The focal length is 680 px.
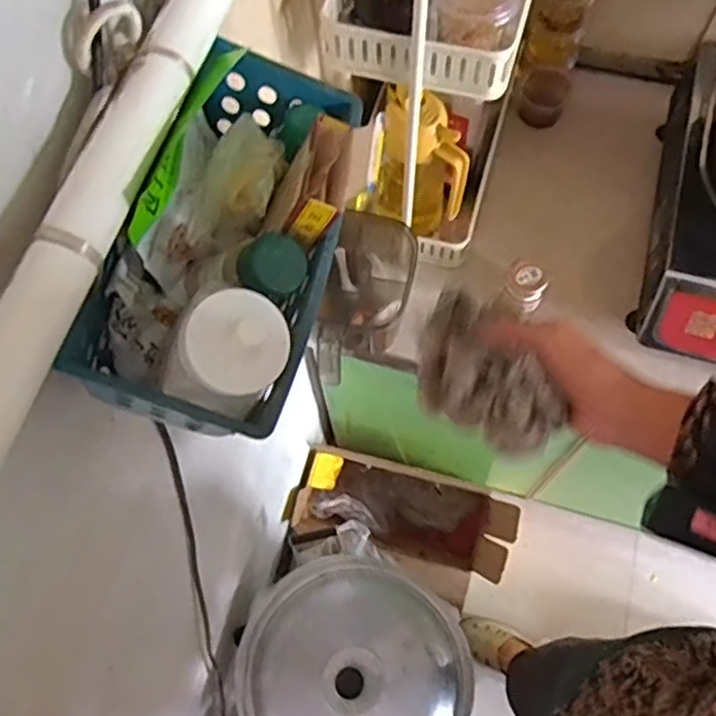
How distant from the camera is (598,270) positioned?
0.794 m

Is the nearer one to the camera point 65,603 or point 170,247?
point 170,247

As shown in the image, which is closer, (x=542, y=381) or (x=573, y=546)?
(x=542, y=381)

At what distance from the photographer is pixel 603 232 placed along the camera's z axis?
32.42 inches

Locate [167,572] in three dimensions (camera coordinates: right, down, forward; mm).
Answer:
(-176, 198, 635)

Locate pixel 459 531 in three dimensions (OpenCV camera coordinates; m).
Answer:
(0.190, 0.325, 1.285)

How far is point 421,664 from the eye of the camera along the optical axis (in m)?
0.861

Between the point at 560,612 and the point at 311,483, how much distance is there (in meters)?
0.532

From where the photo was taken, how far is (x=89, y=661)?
0.538 m

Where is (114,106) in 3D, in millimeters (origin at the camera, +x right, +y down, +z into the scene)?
(-124, -128, 347)

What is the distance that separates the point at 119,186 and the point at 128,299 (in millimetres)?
87

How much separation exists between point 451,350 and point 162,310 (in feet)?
0.664

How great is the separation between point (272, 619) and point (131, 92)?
0.743 meters

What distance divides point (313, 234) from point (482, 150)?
47.3 centimetres

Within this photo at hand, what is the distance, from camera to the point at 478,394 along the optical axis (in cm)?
47.8

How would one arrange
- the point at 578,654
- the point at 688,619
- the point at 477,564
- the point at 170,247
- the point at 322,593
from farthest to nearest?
the point at 688,619
the point at 477,564
the point at 322,593
the point at 578,654
the point at 170,247

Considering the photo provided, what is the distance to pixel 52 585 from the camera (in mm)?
467

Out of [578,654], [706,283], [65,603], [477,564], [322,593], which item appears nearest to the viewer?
[65,603]

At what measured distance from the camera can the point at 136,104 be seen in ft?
1.149

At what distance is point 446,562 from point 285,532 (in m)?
0.278

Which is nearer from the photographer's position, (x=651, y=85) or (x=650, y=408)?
(x=650, y=408)

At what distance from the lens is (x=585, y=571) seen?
1.295m

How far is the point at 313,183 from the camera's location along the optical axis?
1.237ft
